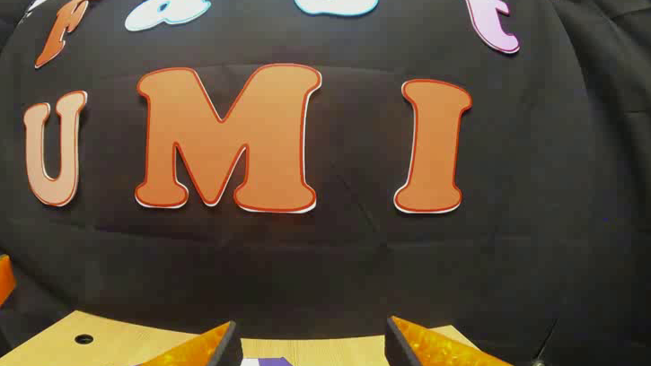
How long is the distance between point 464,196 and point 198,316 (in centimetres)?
66.5

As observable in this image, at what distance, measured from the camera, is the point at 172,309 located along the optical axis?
0.54 metres

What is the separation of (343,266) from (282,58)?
467 millimetres

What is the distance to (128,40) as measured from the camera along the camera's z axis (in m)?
0.43

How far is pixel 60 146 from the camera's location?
0.44 metres

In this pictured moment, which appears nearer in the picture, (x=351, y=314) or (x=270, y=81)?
(x=270, y=81)

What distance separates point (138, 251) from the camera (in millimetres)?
502

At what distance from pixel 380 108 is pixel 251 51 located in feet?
0.85

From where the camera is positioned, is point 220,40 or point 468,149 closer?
point 220,40

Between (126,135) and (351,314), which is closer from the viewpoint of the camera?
(126,135)

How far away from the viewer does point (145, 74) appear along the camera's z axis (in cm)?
44.1

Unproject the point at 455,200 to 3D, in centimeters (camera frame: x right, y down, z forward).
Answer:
(27.1, 3.7, 55.6)

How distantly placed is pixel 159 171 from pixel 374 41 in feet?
1.60

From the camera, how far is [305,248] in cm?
53.9

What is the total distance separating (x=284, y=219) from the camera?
0.52 metres

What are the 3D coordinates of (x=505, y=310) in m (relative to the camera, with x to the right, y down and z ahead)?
(0.536, 0.403, 0.645)

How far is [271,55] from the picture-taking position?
46.7cm

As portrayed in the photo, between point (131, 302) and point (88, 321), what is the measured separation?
0.22 metres

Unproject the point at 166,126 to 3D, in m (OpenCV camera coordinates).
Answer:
(-0.281, -0.122, 0.454)

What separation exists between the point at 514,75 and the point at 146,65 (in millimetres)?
788

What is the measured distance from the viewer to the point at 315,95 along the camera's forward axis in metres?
0.48
